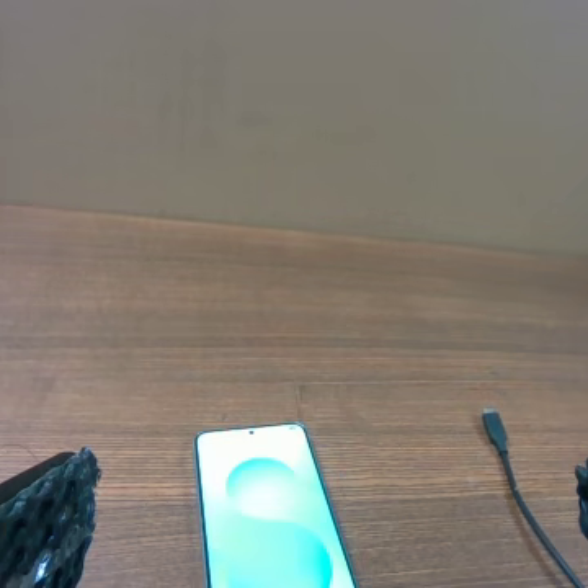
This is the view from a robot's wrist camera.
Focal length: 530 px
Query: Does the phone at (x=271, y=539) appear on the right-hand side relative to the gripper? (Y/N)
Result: N
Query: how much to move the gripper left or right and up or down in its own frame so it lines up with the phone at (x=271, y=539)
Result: 1.5 in to the left, then 6.1 in down
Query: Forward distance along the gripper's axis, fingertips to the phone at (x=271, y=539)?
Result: 4.5 in
